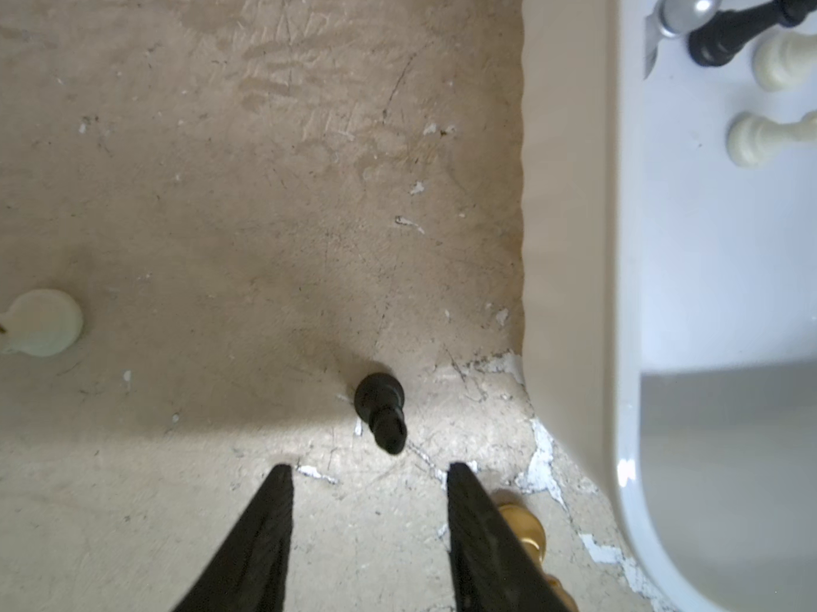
<question>In gripper-forward terms, how far away is the black pawn @ [379, 412] from the tips? Use centimetres.</question>
<answer>2.8</answer>
<question>How far up or down in the gripper frame must the TCP shift to be aligned with the cream pawn @ [22, 324]? Use centimetres.</question>
<answer>up: 2.4</answer>
<question>is the gripper right of the cream pawn @ [22, 324]</question>
<answer>Yes.</answer>
<question>What's the depth of the cream pawn @ [22, 324] in this frame? Use centimetres.</question>
<answer>11.0</answer>
